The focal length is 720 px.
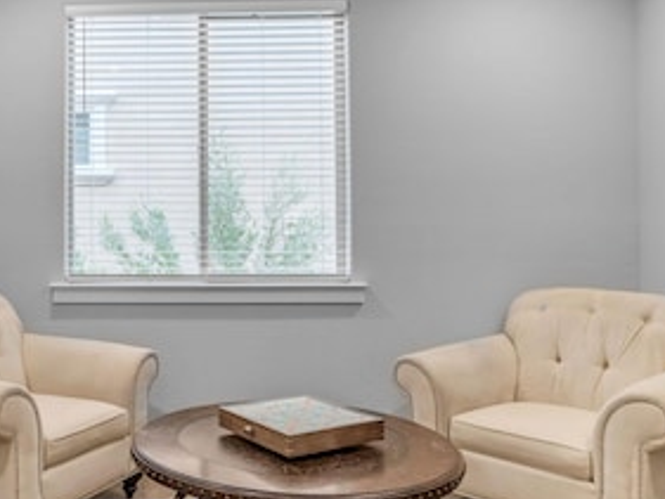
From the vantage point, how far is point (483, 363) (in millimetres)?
3366

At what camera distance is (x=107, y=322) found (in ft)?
11.6

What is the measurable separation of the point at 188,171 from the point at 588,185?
1.99 metres

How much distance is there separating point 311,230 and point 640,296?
1457mm

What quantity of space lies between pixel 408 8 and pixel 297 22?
0.56m

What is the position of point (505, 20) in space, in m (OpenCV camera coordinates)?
(0.83, -1.16, 3.85)

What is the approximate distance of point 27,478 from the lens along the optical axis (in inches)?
92.3

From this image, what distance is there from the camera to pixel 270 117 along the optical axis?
370 centimetres

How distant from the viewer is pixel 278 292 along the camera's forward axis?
3645 mm

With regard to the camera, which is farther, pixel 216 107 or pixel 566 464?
pixel 216 107

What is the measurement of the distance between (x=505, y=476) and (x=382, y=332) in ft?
3.32

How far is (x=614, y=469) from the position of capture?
2.70m

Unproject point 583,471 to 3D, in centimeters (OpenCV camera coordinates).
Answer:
(82, 76, 277)

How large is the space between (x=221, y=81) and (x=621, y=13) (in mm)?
2017

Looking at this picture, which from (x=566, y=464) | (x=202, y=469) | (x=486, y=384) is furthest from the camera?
(x=486, y=384)

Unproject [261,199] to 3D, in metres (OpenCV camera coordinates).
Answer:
(-0.37, -0.26, 3.70)

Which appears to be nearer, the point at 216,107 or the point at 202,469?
the point at 202,469

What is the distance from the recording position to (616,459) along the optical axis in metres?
2.70

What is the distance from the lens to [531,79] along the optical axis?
153 inches

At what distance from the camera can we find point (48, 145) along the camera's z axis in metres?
3.46

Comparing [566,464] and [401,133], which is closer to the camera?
[566,464]

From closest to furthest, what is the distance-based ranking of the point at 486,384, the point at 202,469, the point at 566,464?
the point at 202,469 → the point at 566,464 → the point at 486,384

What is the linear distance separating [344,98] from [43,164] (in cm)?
158
